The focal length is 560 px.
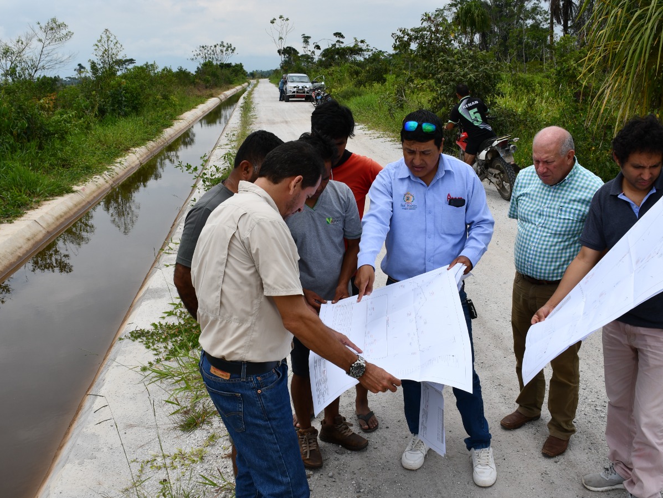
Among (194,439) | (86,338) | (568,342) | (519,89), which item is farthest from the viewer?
(519,89)

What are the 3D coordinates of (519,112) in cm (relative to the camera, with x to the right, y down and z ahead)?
(358, -260, 1072)

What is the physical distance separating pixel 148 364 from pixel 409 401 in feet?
7.25

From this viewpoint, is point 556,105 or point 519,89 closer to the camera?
point 556,105

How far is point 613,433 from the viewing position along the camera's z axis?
2.48m

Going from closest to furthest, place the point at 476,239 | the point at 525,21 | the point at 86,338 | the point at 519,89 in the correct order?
the point at 476,239
the point at 86,338
the point at 519,89
the point at 525,21

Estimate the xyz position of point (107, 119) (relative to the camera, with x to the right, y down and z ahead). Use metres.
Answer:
(-6.75, -3.90, 16.96)

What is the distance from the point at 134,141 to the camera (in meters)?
15.0

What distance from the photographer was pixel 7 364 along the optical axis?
485 centimetres

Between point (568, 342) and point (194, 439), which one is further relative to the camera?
point (194, 439)

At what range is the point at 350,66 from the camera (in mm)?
28185

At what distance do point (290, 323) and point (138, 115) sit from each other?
738 inches

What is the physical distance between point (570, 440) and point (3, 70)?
55.1 ft

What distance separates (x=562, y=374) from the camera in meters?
2.72

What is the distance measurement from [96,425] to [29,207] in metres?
6.39

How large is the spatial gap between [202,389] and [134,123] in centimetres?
1479

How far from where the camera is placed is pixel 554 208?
2.64 m

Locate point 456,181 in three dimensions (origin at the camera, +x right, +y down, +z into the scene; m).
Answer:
(0.56, -0.30, 2.54)

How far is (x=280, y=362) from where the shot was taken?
1.97 metres

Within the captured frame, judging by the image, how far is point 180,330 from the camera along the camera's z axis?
453 cm

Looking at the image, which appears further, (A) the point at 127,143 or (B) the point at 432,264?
(A) the point at 127,143

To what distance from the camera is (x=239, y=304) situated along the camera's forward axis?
70.8 inches

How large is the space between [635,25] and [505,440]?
3602mm
